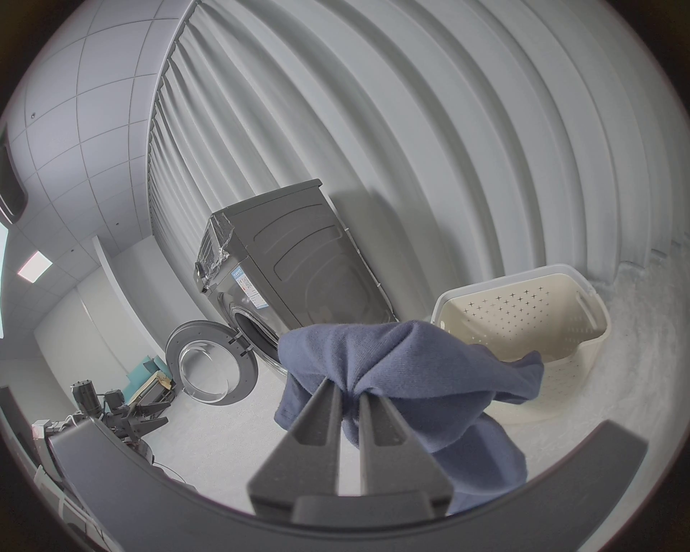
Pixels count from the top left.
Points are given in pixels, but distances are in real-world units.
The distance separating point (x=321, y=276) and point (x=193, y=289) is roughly 355.9 cm.
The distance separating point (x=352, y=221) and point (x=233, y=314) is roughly 59.1 cm.
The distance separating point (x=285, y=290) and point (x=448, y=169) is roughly 60.0 cm.
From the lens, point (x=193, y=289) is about 281.0 cm away.
